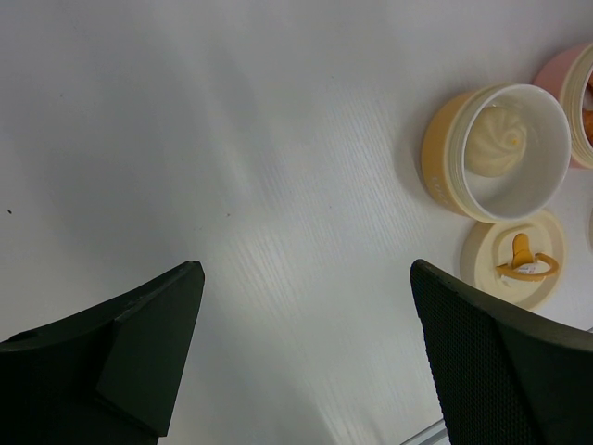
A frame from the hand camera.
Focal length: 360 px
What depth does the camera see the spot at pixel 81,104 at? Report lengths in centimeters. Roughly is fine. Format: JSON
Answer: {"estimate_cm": 25}
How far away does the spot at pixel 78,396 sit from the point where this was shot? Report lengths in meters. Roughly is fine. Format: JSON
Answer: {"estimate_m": 0.07}
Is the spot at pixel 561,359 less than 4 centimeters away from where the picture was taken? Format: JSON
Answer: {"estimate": false}
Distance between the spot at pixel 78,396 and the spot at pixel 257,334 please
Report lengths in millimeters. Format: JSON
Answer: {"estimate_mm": 252}
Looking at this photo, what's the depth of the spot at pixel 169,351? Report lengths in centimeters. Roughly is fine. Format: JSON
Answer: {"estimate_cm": 12}
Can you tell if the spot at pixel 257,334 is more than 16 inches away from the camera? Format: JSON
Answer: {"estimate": false}
